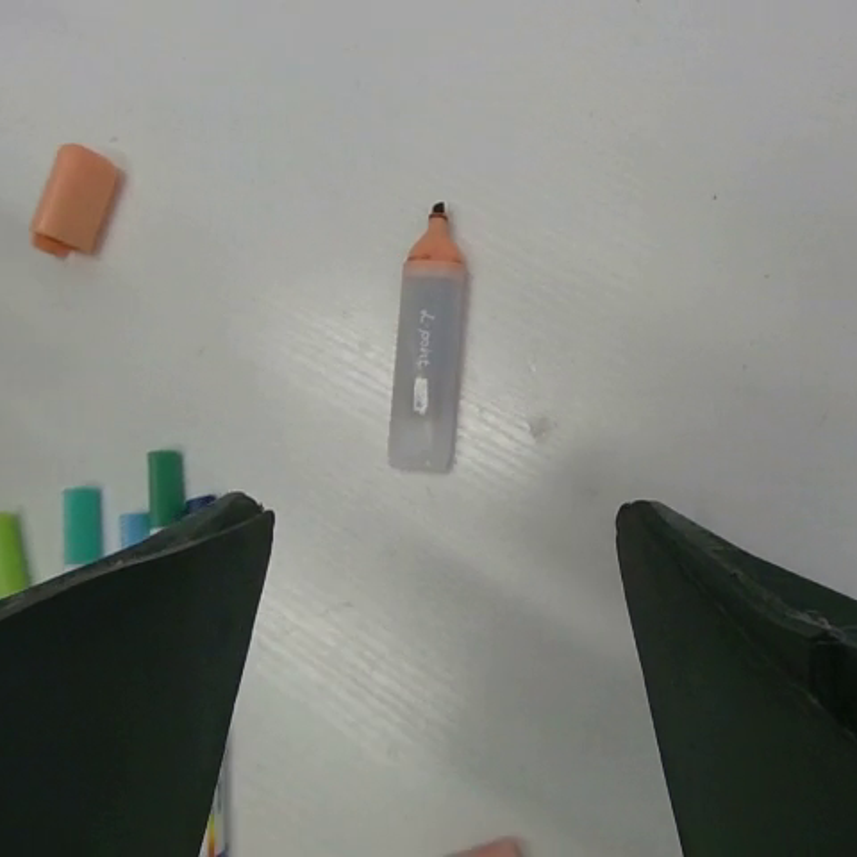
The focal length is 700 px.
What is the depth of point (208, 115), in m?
0.295
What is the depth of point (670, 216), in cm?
26.6
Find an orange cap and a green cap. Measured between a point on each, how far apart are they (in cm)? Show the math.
Orange cap: pixel (74, 206), depth ≈ 28.2 cm
Green cap: pixel (2, 543), depth ≈ 28.1 cm
Gap across the image ≈ 14.0 cm
Depth gap = 28.2 − 28.1 = 0.1 cm
Total distance = √(gap across the image² + depth gap²) = √(14.0² + 0.1²) = 14.0 cm
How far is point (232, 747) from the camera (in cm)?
26.9
